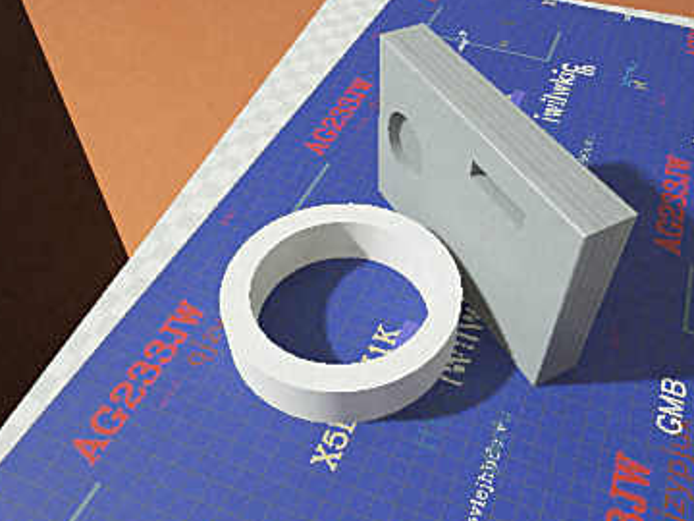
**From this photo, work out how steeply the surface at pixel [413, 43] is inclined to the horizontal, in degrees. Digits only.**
0

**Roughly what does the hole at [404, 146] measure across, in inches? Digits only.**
1.2

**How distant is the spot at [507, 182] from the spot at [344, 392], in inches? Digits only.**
3.8

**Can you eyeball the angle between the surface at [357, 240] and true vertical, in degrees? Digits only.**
0

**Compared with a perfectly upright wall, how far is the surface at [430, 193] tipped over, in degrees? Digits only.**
0

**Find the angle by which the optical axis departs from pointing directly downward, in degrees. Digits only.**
42

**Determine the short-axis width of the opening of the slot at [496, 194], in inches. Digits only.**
0.3

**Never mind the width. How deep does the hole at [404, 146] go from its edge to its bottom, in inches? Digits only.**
0.2

